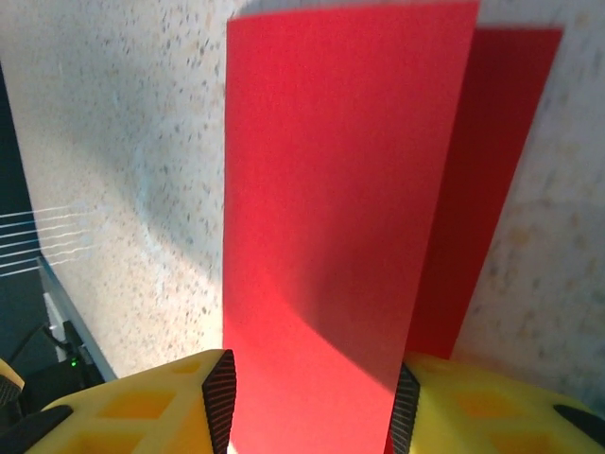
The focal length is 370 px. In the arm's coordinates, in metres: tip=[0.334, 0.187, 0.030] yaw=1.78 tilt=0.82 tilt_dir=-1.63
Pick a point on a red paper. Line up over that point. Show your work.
Red paper: pixel (343, 95)
Going straight down, the gripper lands at: (338, 350)
Gap right in the picture ≈ 0.002 m
Gap up in the picture ≈ 0.065 m
Picture right, in the arm's axes = (cos(yaw), sin(yaw)) = (cos(1.78), sin(1.78)) = (-0.208, 0.978)
Picture up, in the arm's axes = (-sin(yaw), cos(yaw)) = (-0.978, -0.208)
Move = gap right * picture right + gap up * picture up = 0.002 * (-0.208, 0.978) + 0.065 * (-0.978, -0.208) = (-0.064, -0.012) m
Target = tip + move = (0.334, 0.187) + (-0.064, -0.012) = (0.270, 0.175) m
Length of the move = sqrt((-0.064)^2 + (-0.012)^2) = 0.065 m
Lined up already (within 0.02 m)? 0.065 >= 0.02, so no
